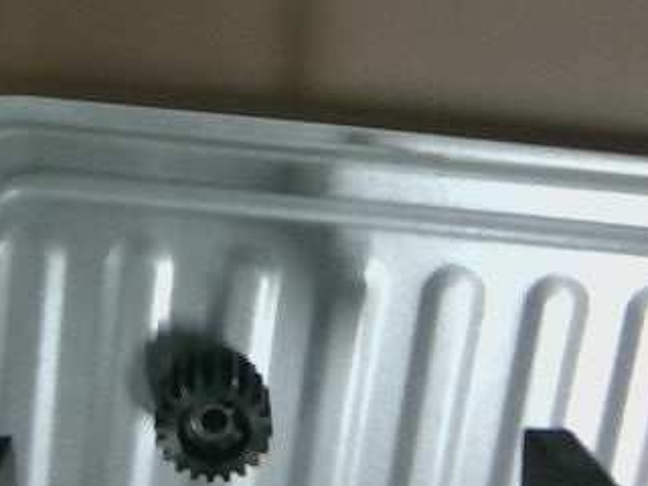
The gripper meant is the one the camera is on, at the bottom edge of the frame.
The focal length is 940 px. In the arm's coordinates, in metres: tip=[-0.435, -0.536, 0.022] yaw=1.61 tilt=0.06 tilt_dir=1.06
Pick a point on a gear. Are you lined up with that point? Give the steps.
Gear: at (211, 397)
Where the gripper would land: (257, 437)
Gap right in the image ≈ -0.009 m
Gap up in the image ≈ 0.007 m
Image right, in the arm's axes = (cos(yaw), sin(yaw)) = (cos(1.61), sin(1.61)) = (-0.039, 0.999)
Image up, in the arm's axes = (-sin(yaw), cos(yaw)) = (-0.999, -0.039)
Move = gap right * image right + gap up * image up = -0.009 * (-0.039, 0.999) + 0.007 * (-0.999, -0.039) = (-0.007, -0.009) m
New position = tip + move = (-0.435, -0.536) + (-0.007, -0.009) = (-0.442, -0.545) m
Length of the move = sqrt((-0.007)^2 + (-0.009)^2) = 0.011 m
Lined up (within 0.02 m)? 0.011 < 0.02, so yes
